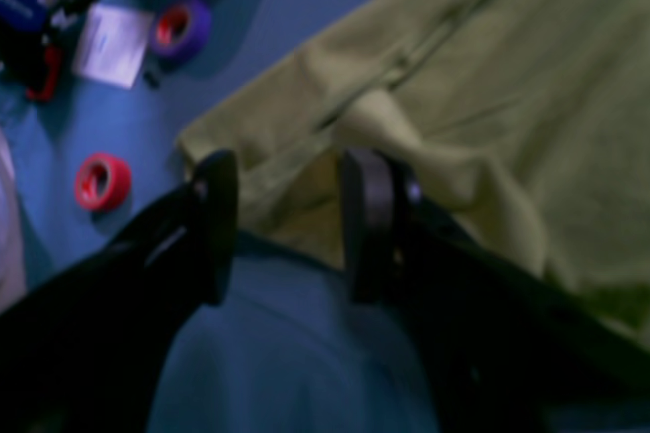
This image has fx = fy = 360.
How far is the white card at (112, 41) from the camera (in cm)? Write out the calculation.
Actual size ≈ 7.1 cm
Edge pixels: (102, 81), (122, 8)
Size in the image = sqrt((122 - 102)^2 + (81 - 8)^2) = 76 px
Depth = focal length * actual size / size in the image = 360 * 7.1 / 76 = 33.6 cm
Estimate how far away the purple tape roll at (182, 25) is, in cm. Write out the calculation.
Actual size ≈ 5.5 cm
Edge pixels: (154, 53), (209, 9)
Size in the image = sqrt((209 - 154)^2 + (53 - 9)^2) = 70 px
Depth = focal length * actual size / size in the image = 360 * 5.5 / 70 = 28.3 cm
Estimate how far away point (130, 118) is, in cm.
30.1
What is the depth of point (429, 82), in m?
0.204
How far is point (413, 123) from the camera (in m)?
0.202
